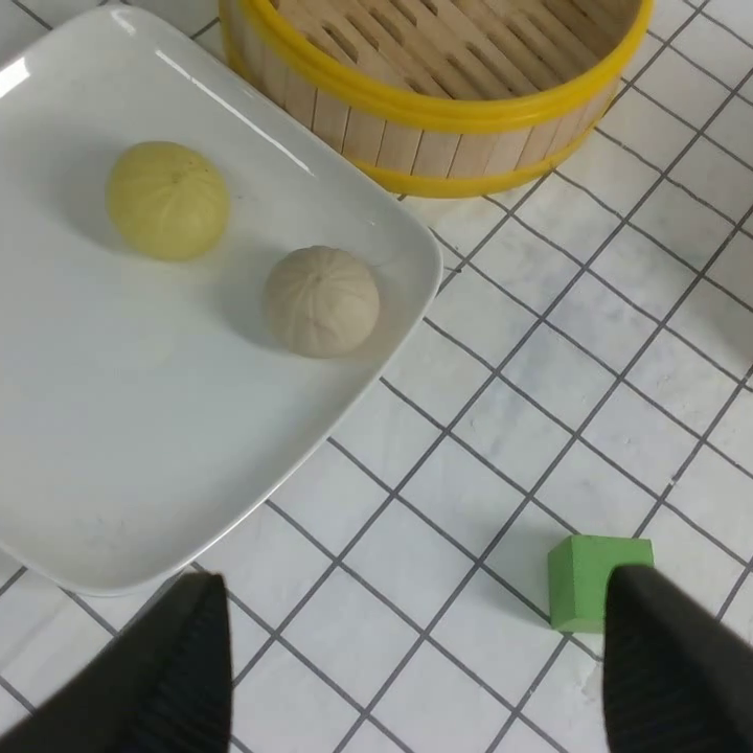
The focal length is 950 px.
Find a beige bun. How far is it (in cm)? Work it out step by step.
Pixel: (321, 301)
Endpoints: (265, 290), (378, 315)
Size in the image = sqrt((378 - 265)^2 + (315 - 290)^2) = 116 px
Physical size: about 5.1 cm
Depth = focal length * physical size / size in the image = 950 * 5.1 / 116 = 41.8 cm
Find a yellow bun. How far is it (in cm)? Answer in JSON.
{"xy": [166, 200], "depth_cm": 41.5}
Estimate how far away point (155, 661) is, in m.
0.092
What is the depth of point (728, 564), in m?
0.427
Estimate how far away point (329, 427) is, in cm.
41.0
